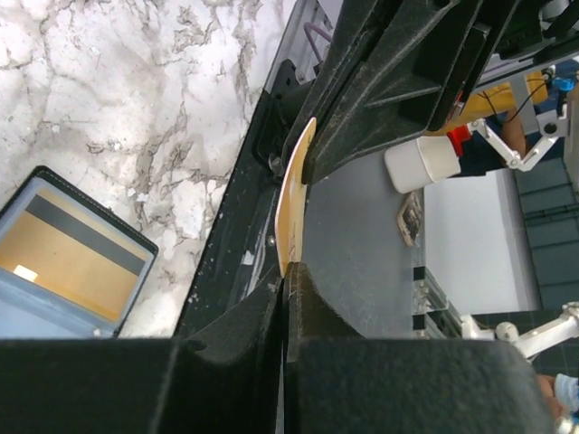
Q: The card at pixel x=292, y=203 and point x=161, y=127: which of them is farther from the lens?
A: The farther one is point x=161, y=127.
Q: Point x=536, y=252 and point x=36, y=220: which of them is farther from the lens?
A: The farther one is point x=536, y=252.
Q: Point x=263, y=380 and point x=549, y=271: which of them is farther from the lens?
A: The farther one is point x=549, y=271.
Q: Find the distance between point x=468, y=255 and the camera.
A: Roughly 2.41 m from the viewpoint.
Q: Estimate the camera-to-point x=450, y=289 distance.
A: 2.36 m, roughly.
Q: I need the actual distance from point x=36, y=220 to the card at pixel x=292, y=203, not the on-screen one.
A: It comes to 0.19 m.
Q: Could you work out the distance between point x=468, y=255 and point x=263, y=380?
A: It comes to 2.61 m.
